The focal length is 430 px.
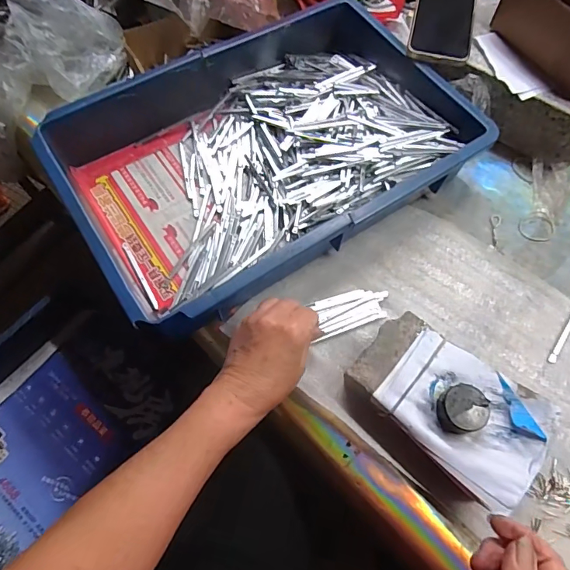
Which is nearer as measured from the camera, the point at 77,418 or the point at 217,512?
the point at 217,512

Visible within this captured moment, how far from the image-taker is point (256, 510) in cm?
40.6

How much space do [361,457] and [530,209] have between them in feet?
1.142

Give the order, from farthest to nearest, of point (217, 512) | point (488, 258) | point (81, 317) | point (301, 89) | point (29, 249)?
point (29, 249) → point (81, 317) → point (301, 89) → point (488, 258) → point (217, 512)

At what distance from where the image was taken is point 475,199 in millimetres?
517

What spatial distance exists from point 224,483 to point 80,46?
0.576 m

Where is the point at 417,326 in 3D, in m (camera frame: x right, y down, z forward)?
(0.125, 0.039, 0.408)

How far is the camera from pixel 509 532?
289 millimetres

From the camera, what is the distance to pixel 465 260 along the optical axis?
476 mm

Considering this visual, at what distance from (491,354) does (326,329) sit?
169mm

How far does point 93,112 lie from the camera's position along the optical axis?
48.4 centimetres

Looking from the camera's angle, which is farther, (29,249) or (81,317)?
(29,249)

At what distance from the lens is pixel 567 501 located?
381 millimetres

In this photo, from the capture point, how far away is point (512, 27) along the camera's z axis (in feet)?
1.632

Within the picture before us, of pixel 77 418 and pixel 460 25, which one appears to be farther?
pixel 77 418

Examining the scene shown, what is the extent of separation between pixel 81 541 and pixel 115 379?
1.442ft

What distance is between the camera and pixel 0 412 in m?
0.661

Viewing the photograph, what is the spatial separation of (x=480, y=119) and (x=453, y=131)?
0.034 m

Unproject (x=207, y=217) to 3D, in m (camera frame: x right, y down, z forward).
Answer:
(-0.087, -0.077, 0.493)

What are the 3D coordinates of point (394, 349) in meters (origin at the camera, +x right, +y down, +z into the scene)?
(0.101, 0.059, 0.397)

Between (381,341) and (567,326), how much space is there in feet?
0.690

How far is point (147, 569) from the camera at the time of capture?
0.973 ft

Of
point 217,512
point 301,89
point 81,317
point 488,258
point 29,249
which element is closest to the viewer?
point 217,512
